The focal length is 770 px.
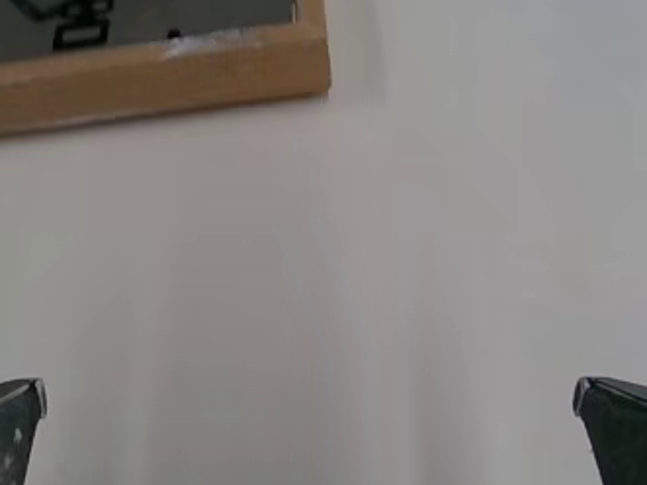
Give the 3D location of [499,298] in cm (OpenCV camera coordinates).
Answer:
(4.4, 1.5, 19.9)

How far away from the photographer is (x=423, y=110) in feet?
0.80

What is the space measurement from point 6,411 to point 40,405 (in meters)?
0.02

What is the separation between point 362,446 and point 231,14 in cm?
14.0

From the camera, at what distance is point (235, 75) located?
0.24 meters

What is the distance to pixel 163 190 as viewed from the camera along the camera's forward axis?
232 millimetres

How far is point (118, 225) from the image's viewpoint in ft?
0.74

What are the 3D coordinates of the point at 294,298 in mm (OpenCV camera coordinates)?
(-8, 15, 204)

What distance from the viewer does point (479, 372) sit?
18.6 cm

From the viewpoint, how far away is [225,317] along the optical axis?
0.659 feet

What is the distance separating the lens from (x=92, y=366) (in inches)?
7.65

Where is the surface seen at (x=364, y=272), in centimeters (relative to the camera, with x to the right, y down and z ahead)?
(1.1, 0.8, 20.7)

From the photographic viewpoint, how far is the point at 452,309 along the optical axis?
7.78 inches

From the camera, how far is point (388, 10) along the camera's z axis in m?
0.28

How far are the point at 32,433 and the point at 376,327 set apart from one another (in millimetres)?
113

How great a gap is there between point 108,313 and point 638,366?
134 millimetres

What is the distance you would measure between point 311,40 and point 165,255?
0.252 ft
